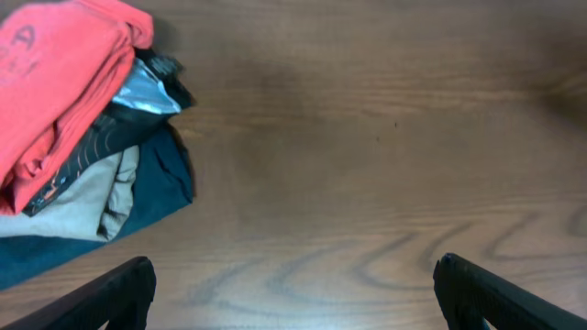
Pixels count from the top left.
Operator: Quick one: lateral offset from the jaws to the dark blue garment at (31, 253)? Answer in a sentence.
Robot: The side-to-side move that centers the gripper on the dark blue garment at (31, 253) is 0.303 meters left.
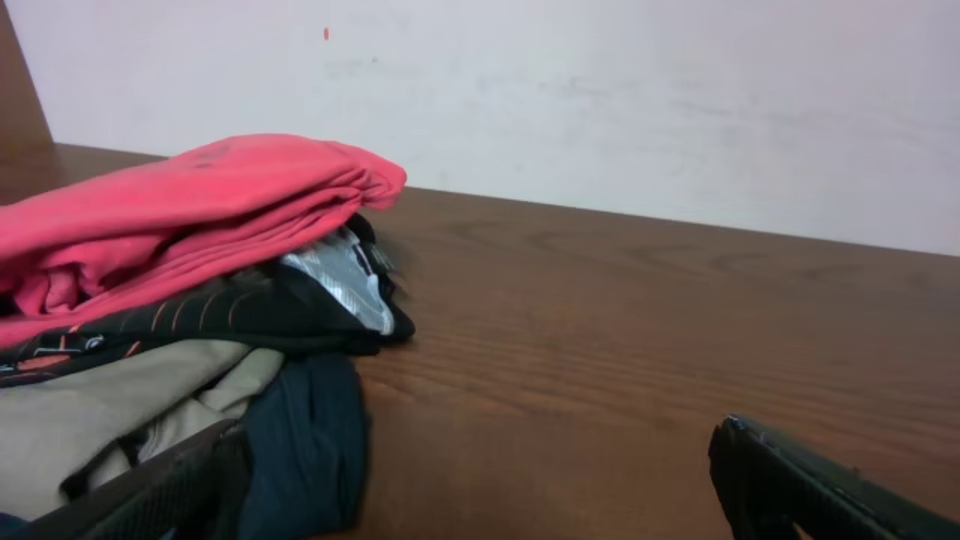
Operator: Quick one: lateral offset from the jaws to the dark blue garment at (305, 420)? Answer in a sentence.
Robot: The side-to-side move that centers the gripper on the dark blue garment at (305, 420) is 0.091 meters left.
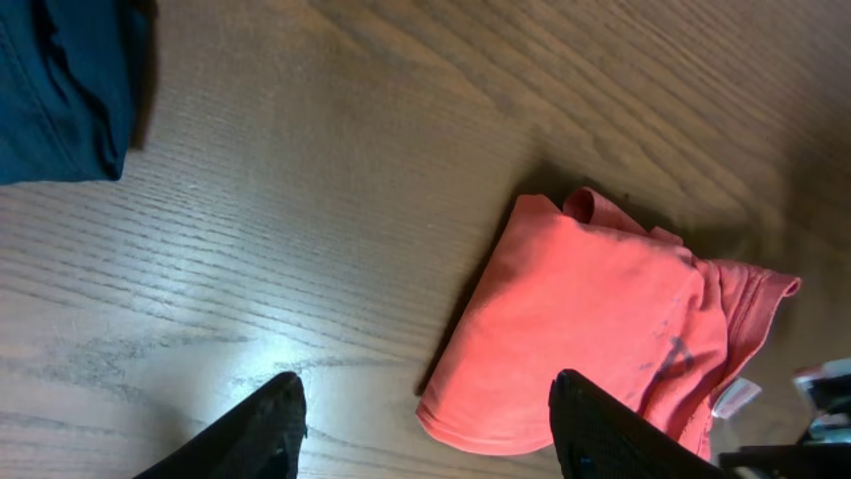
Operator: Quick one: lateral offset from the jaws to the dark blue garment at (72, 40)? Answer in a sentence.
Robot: The side-to-side move that centers the gripper on the dark blue garment is 0.141 meters left.
